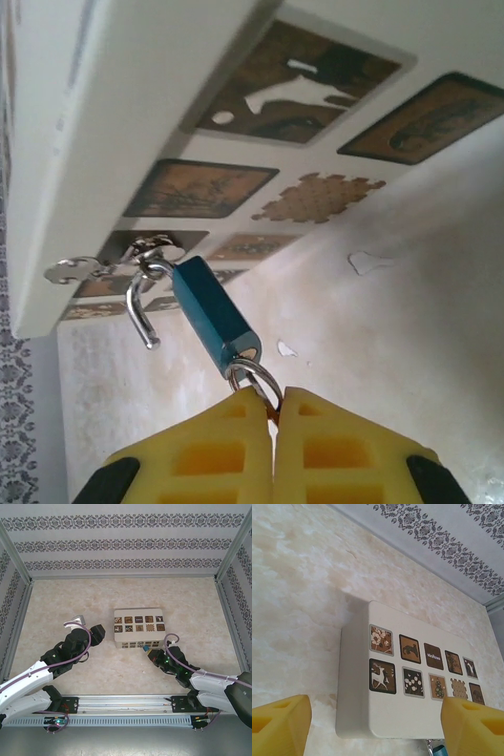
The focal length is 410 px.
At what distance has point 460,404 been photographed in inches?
3.76

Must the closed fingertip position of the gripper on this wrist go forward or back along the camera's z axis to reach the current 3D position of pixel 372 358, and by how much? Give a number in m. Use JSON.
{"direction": "forward", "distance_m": 0.025}

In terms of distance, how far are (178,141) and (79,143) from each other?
0.015m

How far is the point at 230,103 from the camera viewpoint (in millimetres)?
63

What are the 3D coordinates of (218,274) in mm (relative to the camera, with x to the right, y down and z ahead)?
(-14, 9, 167)

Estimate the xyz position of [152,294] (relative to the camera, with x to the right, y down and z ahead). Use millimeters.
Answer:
(-42, 18, 179)

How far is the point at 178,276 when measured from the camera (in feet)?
0.329

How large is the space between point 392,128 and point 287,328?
89 millimetres

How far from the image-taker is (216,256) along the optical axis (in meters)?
0.143

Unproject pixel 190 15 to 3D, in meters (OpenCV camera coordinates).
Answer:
(-0.007, -0.026, 0.046)

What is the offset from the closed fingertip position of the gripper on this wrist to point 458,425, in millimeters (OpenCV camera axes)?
(45, 5, 3)

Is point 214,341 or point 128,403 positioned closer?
point 214,341

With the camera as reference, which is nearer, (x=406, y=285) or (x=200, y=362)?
(x=406, y=285)

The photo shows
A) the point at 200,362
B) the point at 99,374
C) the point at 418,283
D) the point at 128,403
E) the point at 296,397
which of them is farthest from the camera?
the point at 99,374

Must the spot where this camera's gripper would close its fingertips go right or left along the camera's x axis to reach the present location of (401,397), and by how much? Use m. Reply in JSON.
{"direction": "right", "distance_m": 0.037}

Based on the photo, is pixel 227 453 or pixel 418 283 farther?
pixel 418 283

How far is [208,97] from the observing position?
2.39 inches

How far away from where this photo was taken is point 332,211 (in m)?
0.125

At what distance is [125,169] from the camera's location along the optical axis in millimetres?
75

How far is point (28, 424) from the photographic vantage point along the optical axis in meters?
0.680

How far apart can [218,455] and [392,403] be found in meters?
0.061

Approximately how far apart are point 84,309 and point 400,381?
0.127 m

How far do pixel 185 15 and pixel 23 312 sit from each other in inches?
5.43

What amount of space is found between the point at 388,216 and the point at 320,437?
65 millimetres

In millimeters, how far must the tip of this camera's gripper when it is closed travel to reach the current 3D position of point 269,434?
23

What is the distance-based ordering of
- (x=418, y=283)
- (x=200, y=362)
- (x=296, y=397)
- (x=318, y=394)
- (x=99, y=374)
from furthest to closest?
(x=99, y=374) → (x=200, y=362) → (x=318, y=394) → (x=418, y=283) → (x=296, y=397)

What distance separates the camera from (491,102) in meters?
0.079
